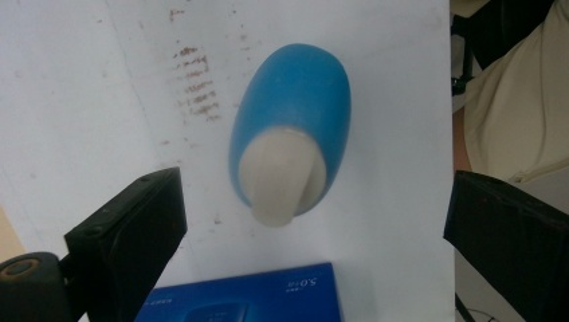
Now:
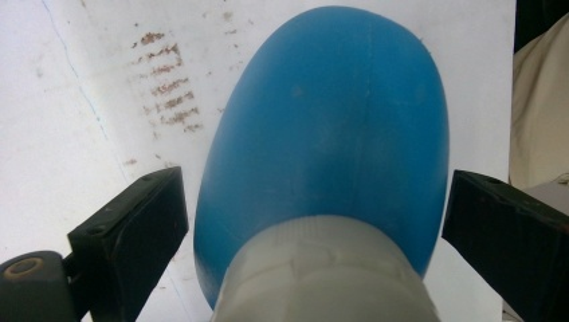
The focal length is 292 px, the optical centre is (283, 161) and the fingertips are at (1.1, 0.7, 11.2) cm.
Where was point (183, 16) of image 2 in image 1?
[211, 37]
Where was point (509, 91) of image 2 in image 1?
[449, 99]
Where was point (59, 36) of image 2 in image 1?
[122, 48]
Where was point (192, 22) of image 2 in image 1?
[218, 40]
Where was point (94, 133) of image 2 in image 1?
[139, 120]
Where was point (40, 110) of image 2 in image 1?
[102, 101]
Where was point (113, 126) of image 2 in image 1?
[154, 115]
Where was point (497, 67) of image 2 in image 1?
[437, 79]
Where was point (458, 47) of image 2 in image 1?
[409, 63]
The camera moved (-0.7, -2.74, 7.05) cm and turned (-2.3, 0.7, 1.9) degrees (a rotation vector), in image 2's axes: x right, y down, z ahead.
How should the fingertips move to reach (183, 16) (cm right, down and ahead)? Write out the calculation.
Match in image 1: (211, 37)
Lens distortion: small, but the point shifts too little to triangulate reliably
Estimated depth ≈ 19.2 cm
Right of the camera = (x − centre x) × depth / focal length = (183 − 283) × 19.2 / 292 = -6.6 cm
Down from the camera = (y − centre y) × depth / focal length = (16 − 161) × 19.2 / 292 = -9.5 cm
Offset = (right, down, depth) − fingertips = (-6.6, -9.5, 19.2) − (1.1, 0.7, 11.2) = (-7.7, -10.2, 8.0) cm
Between the fingers? no
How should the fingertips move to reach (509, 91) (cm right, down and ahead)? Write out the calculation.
Match in image 1: (449, 99)
Lens distortion: small
With the camera's turn undone = (449, 99) rotated by (2.3, -0.7, -1.9) degrees = (444, 82)
Disparity in x = 444 − 509 = -65 px
Pixels from centre = 444 − 283 = 161 px
Depth = (focal length × move right − pixels from centre × move ahead) / disparity = (292 × (-0.7) − 161 × 7.05) / (-65) = (-204.4 − 1135.05) / (-65) = -1339.45 / (-65) = 20.6 cm
Right of the camera ≈ 16.2 cm
Down from the camera ≈ -5.0 cm
Offset = (right, down, depth) − fingertips = (16.2, -5.0, 20.6) − (1.1, 0.7, 11.2) = (15.1, -5.7, 9.4) cm
Between the fingers? no
